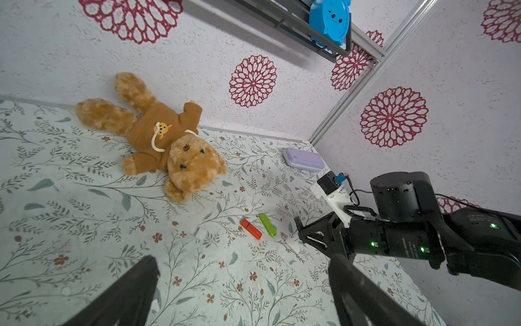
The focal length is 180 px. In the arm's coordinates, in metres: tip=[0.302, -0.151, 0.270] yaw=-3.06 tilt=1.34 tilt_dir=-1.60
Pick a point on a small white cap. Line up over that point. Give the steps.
Small white cap: pixel (201, 232)
Going straight down, the gripper lands: below the image
Offset right in the image ≈ 0.016 m
Offset up in the image ≈ 0.152 m
Image right, in the arm's axes = (cos(yaw), sin(yaw)) = (cos(-3.06), sin(-3.06)) = (-0.997, -0.082)
Image up, in the arm's axes = (-sin(yaw), cos(yaw)) = (0.082, -0.997)
Move = offset right × image right + offset up × image up = 0.016 × (-0.997, -0.082) + 0.152 × (0.082, -0.997) = (-0.003, -0.153) m
Goal = tip + move = (0.302, -0.151) + (-0.003, -0.153) = (0.299, -0.304) m
Length of the move = √((-0.003)² + (-0.153)²) = 0.153 m
Lined up before moving (within 0.02 m)? 0.153 ≥ 0.02, so no
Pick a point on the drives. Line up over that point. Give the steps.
Drives: pixel (252, 230)
Going straight down, the gripper lands: below the image
Offset right in the image ≈ 0.129 m
Offset up in the image ≈ 0.180 m
Image right, in the arm's axes = (cos(yaw), sin(yaw)) = (cos(-3.06), sin(-3.06)) = (-0.997, -0.082)
Image up, in the arm's axes = (-sin(yaw), cos(yaw)) = (0.082, -0.997)
Move = offset right × image right + offset up × image up = 0.129 × (-0.997, -0.082) + 0.180 × (0.082, -0.997) = (-0.114, -0.190) m
Goal = tip + move = (0.302, -0.151) + (-0.114, -0.190) = (0.188, -0.341) m
Length of the move = √((-0.114)² + (-0.190)²) = 0.222 m
Lined up before moving (within 0.02 m)? 0.222 ≥ 0.02, so no
